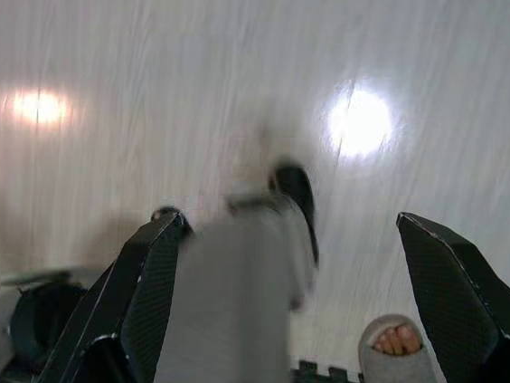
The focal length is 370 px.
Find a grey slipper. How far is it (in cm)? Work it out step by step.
Position in the image: (391, 376)
Endpoints: (362, 369), (427, 352)
Size in pixels = √((427 - 362)² + (369 - 352)²) = 67 px
True size ≈ 11.5 cm
Depth = focal length × true size / size in pixels = 370 × 11.5 / 67 = 63.5 cm
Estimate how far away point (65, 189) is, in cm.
69.4
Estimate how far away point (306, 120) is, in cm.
64.1
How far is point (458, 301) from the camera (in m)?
0.08
